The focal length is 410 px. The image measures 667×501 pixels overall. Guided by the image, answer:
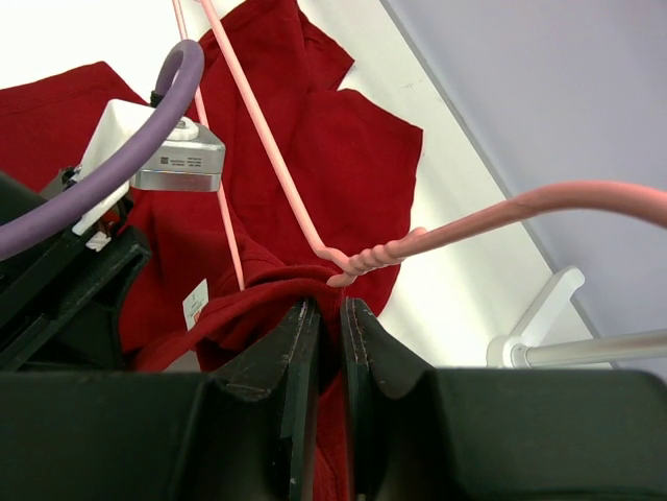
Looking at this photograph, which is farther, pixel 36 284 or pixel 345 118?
pixel 345 118

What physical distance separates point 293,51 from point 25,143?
0.266 metres

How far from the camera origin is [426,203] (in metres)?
0.522

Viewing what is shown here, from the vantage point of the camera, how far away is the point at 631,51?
1.413ft

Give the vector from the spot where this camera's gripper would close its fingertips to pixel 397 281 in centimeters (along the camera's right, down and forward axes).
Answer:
(7.8, 1.6, 32.3)

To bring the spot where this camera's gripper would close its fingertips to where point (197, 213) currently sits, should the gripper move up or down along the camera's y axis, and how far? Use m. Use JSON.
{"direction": "up", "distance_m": 0.052}

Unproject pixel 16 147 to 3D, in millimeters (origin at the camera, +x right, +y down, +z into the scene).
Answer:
(-260, -84, 336)

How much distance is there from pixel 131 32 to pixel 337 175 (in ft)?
0.832

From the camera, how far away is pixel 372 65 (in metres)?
0.545

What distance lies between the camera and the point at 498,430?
30mm

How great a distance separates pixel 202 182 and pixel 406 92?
43.4 centimetres

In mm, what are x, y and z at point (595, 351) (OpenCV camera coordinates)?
(259, 99, 395)

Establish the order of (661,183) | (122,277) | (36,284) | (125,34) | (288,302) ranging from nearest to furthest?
(288,302) < (36,284) < (122,277) < (125,34) < (661,183)

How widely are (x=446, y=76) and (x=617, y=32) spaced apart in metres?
0.214

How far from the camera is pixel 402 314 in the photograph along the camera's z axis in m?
0.464

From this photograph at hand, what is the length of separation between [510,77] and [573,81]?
0.257ft

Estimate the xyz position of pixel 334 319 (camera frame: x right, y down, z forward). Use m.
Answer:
(0.001, 0.022, 0.130)

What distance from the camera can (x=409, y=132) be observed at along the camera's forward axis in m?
0.530

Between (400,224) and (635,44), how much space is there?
12.07 inches

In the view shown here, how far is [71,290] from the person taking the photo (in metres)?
0.189

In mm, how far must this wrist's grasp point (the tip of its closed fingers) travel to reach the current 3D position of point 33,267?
128

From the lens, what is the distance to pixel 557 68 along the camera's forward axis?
1.602 ft

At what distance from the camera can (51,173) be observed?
34.3 cm

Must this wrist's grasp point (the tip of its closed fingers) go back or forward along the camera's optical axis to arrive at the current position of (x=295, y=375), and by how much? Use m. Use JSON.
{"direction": "back", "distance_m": 0.070}

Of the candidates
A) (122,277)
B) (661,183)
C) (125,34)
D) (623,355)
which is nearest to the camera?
(122,277)

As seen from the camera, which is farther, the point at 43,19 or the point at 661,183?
the point at 661,183

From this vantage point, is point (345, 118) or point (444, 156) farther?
point (444, 156)
